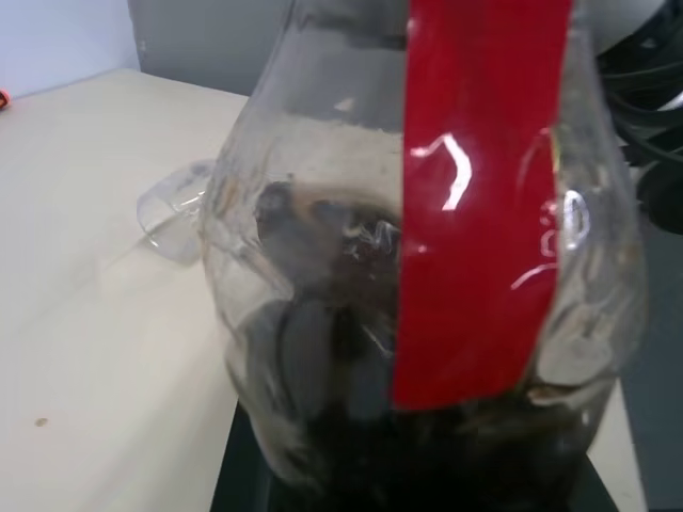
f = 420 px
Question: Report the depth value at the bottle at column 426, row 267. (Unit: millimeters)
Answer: Roughly 88 mm.

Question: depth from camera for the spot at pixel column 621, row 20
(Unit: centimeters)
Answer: Around 21.5 cm.

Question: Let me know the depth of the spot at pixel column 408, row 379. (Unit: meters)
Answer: Roughly 0.080 m from the viewpoint.

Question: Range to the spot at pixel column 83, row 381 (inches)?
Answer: It's roughly 9.8 in from the lens.

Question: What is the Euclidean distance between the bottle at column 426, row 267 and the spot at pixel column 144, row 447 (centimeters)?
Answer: Estimated: 20.7 cm.

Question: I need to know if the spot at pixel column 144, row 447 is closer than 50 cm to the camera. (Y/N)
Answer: Y

